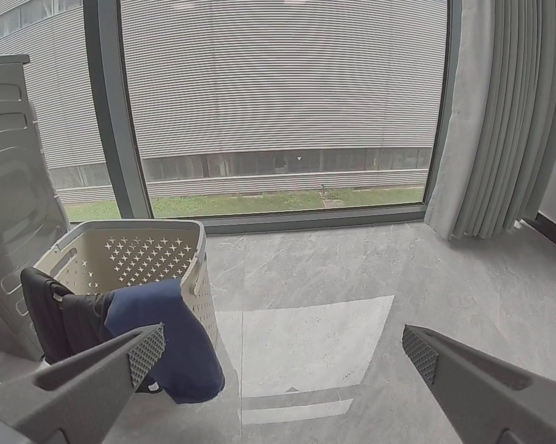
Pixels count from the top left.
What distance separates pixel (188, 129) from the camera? around 101.9 cm
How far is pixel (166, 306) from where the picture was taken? around 38.7 cm
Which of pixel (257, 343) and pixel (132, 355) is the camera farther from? pixel (257, 343)
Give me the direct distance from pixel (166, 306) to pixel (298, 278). around 61.1 cm
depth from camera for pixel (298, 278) around 94.2 cm
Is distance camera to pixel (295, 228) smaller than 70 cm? no
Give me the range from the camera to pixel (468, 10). around 64.2 cm
